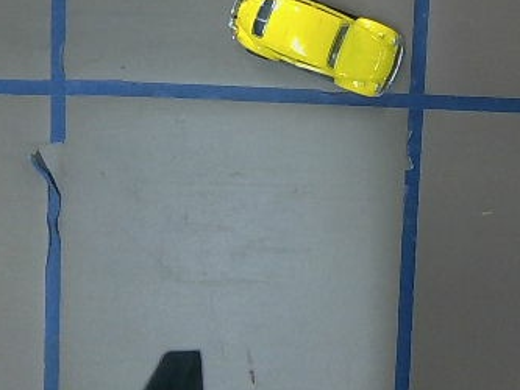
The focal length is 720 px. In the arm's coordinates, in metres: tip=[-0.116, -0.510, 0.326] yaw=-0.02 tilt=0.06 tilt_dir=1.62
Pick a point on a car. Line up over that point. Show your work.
Car: at (283, 27)
Spot straight below the gripper: (382, 169)
Gap right in the picture ≈ -0.062 m
Gap up in the picture ≈ 0.094 m
Picture right, in the arm's axes = (cos(yaw), sin(yaw)) = (cos(-0.02), sin(-0.02)) = (1.000, -0.020)
Picture up, in the arm's axes = (-sin(yaw), cos(yaw)) = (0.020, 1.000)
Move = gap right · picture right + gap up · picture up = -0.062 · (1.000, -0.020) + 0.094 · (0.020, 1.000) = (-0.060, 0.095) m
New position = tip + move = (-0.116, -0.510) + (-0.060, 0.095) = (-0.176, -0.415) m
Distance to move = √((-0.060)² + 0.095²) = 0.112 m
Already lined up (within 0.02 m)? 0.112 ≥ 0.02, so no
